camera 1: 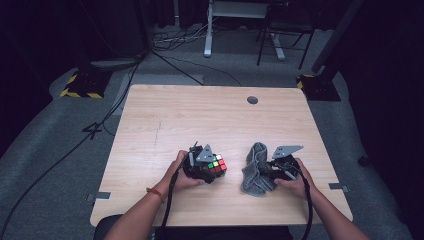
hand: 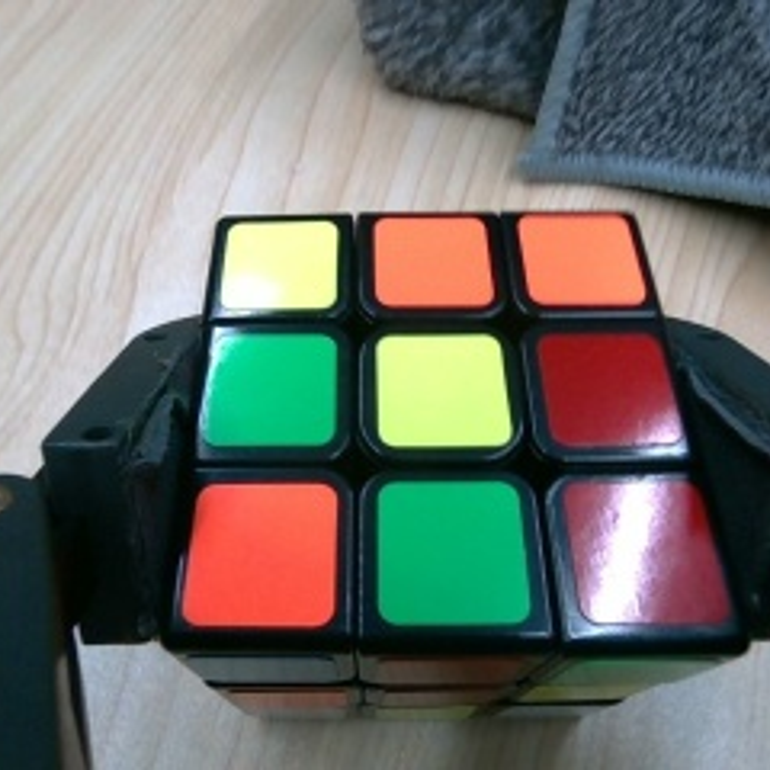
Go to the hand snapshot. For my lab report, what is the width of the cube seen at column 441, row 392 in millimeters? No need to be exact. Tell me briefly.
Probably around 61 millimeters.
